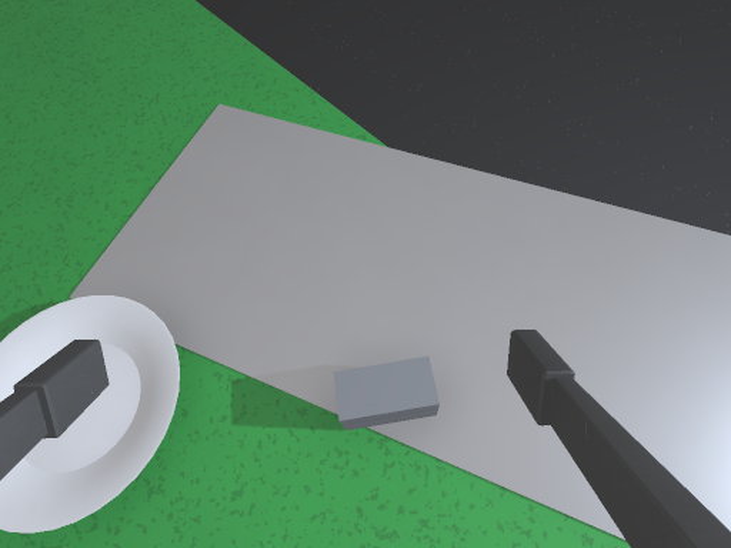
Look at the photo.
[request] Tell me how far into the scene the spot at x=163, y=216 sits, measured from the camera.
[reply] 46.6 centimetres
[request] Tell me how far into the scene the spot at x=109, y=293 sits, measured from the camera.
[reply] 42.8 centimetres
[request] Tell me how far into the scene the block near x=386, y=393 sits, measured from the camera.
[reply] 32.0 centimetres
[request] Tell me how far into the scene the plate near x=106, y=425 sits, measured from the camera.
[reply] 36.4 centimetres
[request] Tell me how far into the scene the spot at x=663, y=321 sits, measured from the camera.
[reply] 36.8 centimetres
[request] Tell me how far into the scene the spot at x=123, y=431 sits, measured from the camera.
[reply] 36.1 centimetres
